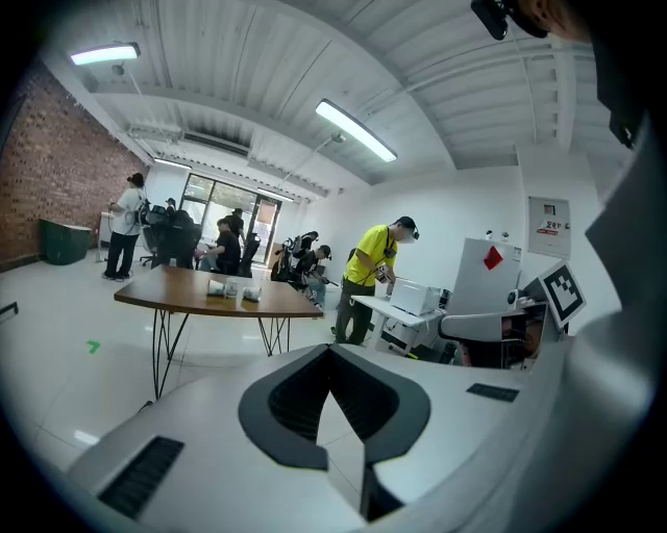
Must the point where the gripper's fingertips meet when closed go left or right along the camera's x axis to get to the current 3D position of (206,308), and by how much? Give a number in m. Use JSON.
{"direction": "left", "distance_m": 0.531}

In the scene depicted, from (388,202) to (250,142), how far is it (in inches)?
125.09

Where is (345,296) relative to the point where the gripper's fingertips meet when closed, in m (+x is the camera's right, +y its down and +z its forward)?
(0.164, 0.327, 1.530)

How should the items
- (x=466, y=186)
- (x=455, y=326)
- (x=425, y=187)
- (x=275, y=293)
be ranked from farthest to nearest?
(x=425, y=187), (x=466, y=186), (x=275, y=293), (x=455, y=326)

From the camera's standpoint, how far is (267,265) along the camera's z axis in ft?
19.18

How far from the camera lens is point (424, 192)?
2.30m

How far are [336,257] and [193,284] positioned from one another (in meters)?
3.30

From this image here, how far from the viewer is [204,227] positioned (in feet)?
14.79

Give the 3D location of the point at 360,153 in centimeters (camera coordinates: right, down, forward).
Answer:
(56.9, -198.0, 254.8)

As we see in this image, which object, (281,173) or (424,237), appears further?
(281,173)

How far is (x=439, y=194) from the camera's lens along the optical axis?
2.09 meters

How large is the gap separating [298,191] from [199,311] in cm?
545.1

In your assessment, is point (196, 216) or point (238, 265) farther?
point (196, 216)

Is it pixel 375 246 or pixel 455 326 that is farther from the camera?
pixel 375 246

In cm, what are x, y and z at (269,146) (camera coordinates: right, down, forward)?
(-128.5, -246.5, 282.6)

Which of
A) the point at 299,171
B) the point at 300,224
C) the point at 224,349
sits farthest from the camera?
the point at 300,224

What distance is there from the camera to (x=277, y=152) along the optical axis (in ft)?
9.99

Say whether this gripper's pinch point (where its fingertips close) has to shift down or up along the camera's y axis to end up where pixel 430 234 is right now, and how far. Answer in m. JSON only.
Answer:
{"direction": "up", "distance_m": 0.448}

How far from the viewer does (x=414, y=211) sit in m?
2.42

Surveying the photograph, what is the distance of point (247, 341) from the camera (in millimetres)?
1485

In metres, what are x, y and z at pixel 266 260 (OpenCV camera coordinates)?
(-2.444, 0.010, 5.859)

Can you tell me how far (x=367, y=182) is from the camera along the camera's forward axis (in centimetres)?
316.5

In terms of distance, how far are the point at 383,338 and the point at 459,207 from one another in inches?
89.82

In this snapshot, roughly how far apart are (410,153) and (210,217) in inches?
234.81

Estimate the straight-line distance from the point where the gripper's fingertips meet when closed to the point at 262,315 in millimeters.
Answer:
715

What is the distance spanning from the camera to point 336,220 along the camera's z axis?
4.18 m

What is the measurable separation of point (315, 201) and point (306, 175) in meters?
1.44
